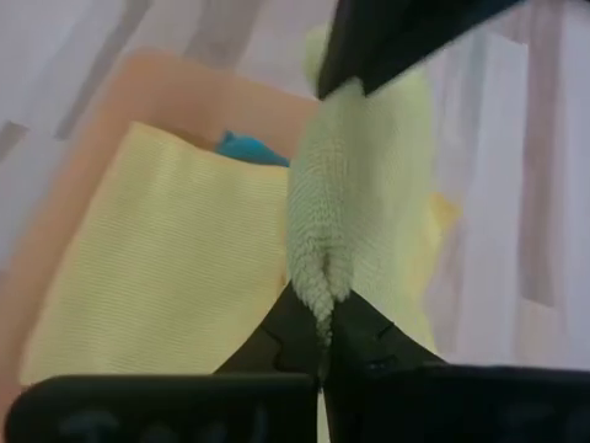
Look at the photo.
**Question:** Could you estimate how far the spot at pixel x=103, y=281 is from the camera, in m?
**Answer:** 0.211 m

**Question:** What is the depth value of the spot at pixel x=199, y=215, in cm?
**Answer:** 23.6 cm

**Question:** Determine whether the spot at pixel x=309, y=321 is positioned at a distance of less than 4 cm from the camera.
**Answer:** no

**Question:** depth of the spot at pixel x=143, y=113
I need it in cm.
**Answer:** 26.2 cm

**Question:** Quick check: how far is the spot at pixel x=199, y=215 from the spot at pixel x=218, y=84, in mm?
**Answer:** 134 mm

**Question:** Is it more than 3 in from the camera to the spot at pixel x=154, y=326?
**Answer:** yes

